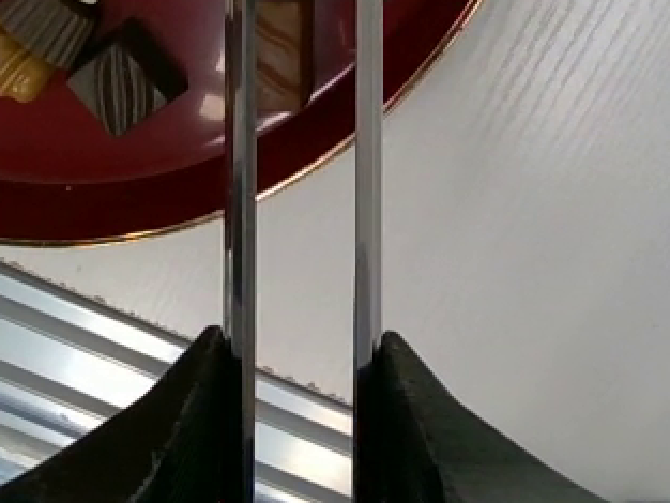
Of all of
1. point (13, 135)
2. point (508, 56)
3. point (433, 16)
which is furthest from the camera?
point (13, 135)

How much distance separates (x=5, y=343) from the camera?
0.32 meters

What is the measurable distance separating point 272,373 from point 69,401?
8.3 centimetres

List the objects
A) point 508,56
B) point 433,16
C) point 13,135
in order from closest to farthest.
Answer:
point 433,16 < point 508,56 < point 13,135

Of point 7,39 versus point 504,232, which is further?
point 504,232

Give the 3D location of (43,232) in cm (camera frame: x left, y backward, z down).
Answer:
(9.1, -26.1, -0.6)

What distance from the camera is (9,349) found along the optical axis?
317 millimetres

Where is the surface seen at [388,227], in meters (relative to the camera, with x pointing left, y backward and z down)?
(-0.018, -0.277, -0.008)

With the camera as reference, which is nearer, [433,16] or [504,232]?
[433,16]

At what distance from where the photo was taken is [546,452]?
12.67 inches

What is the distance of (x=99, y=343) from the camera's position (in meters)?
0.31

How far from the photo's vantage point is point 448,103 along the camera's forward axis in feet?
0.83

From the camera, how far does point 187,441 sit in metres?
0.09

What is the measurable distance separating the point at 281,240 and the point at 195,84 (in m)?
0.06

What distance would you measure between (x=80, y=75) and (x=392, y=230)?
0.358 ft

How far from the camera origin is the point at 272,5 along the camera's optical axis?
8.83 inches

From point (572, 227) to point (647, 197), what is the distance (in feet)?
0.08

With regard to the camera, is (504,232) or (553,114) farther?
(504,232)

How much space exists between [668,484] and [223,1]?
244 mm

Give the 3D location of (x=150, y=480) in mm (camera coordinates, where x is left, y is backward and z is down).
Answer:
(18, -80, 22)

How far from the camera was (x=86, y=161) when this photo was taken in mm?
269

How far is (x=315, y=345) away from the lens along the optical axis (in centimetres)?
30.5

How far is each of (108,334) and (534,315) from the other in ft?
0.51
